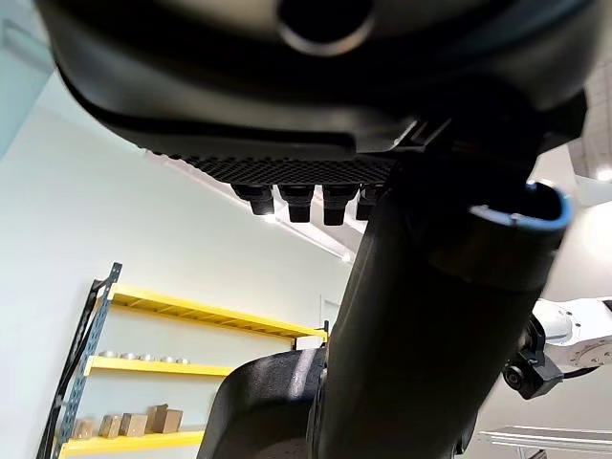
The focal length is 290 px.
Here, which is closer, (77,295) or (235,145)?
(235,145)

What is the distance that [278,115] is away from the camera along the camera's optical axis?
0.056 m

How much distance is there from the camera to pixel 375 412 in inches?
2.86

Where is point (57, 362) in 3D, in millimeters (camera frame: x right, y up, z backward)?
(-1289, -604, -1434)

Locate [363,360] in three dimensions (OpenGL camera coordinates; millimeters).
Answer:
(11, -29, -70)

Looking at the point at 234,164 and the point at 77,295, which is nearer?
the point at 234,164

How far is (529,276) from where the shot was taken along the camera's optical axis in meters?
0.056

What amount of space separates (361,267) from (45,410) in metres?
2.009

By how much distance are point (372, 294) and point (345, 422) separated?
0.040m

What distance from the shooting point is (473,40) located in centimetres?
4.4

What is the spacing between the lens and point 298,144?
61 mm

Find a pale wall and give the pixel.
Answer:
(115,219)

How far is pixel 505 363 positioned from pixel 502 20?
0.223ft

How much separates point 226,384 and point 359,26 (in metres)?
0.178

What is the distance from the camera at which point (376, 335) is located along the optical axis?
0.218ft

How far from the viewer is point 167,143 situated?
0.066 meters

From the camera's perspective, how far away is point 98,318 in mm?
1378

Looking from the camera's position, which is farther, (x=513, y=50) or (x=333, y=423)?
(x=333, y=423)
